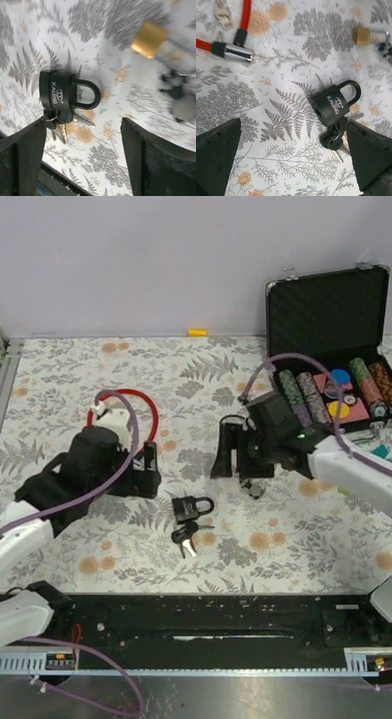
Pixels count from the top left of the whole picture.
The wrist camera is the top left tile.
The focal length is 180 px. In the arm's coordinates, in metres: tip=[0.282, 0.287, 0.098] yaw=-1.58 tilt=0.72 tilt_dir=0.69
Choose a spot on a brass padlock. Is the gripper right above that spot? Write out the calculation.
Brass padlock: at (149, 38)
Going straight down, the gripper lands at: (119, 92)
Error right in the image ≈ 0.032 m
Error up in the image ≈ 0.065 m
Image right, in the arm's axes = (cos(yaw), sin(yaw)) = (cos(-1.58), sin(-1.58)) = (-0.009, -1.000)
Image up, in the arm's axes = (-sin(yaw), cos(yaw)) = (1.000, -0.009)
Move = error right × image right + error up × image up = 0.032 × (-0.009, -1.000) + 0.065 × (1.000, -0.009) = (0.065, -0.033) m
New position = tip + move = (0.282, 0.287) + (0.065, -0.033) = (0.347, 0.254) m
Distance to move = √(0.065² + (-0.033)²) = 0.073 m
Lined up (within 0.02 m)? 0.073 ≥ 0.02, so no
